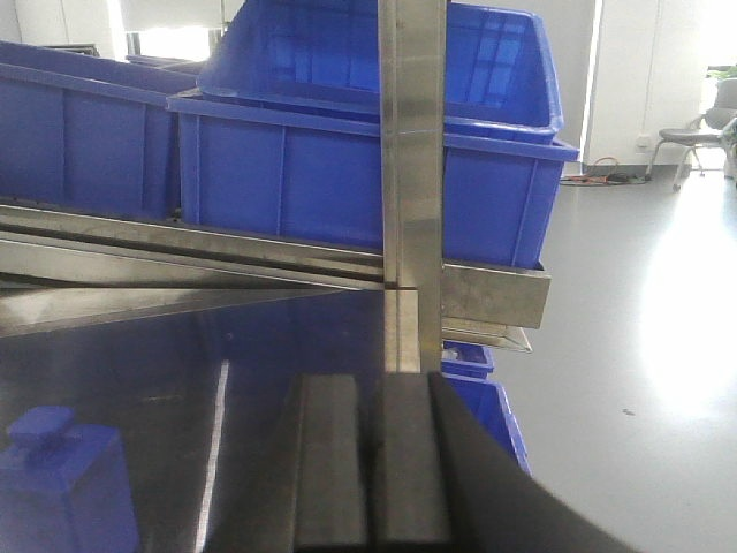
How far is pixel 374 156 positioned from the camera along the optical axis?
65.0 centimetres

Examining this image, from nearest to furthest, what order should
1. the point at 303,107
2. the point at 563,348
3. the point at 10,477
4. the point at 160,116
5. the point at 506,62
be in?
the point at 10,477, the point at 303,107, the point at 160,116, the point at 506,62, the point at 563,348

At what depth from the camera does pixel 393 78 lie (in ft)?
1.80

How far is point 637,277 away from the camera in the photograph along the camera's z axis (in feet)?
8.09

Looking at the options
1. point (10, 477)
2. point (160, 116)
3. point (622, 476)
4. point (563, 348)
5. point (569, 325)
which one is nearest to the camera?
point (10, 477)

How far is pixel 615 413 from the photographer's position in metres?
1.58

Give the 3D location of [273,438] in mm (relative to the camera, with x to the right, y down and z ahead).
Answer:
(-16, 30, 95)

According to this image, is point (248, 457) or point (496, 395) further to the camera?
point (496, 395)

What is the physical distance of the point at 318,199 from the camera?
67.1 centimetres

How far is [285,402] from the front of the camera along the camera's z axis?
0.41 metres

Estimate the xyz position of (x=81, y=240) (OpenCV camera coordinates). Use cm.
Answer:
(-33.8, -2.0, 67.5)

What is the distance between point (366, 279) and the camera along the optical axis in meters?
0.66

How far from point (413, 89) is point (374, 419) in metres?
0.49

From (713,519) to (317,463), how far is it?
4.744ft

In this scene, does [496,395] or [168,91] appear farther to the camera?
[496,395]

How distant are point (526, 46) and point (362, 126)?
34.8cm

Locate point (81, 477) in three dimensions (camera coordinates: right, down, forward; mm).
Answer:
(-122, 94, 243)

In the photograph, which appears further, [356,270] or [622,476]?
[622,476]

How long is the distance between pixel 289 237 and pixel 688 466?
1.22 meters

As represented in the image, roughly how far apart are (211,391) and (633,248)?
9.094ft

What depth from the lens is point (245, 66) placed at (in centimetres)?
79.7

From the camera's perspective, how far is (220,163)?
66.5 centimetres
